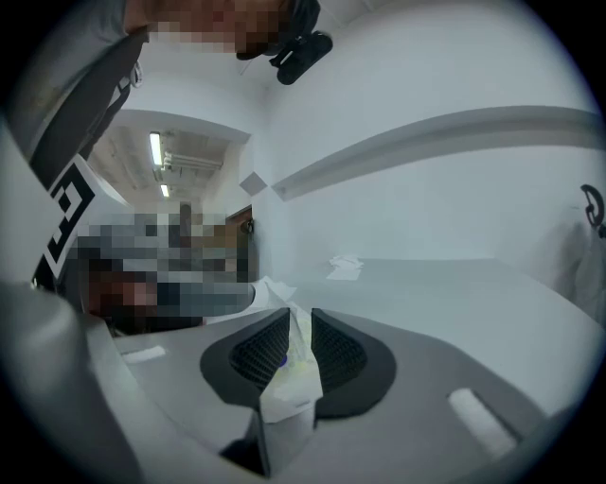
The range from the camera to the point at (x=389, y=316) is 257 mm.
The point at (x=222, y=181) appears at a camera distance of 2736 mm.
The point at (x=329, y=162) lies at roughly 967 mm from the camera.
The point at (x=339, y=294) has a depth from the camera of 411 mm.
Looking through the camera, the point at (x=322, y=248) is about 1169 mm away.
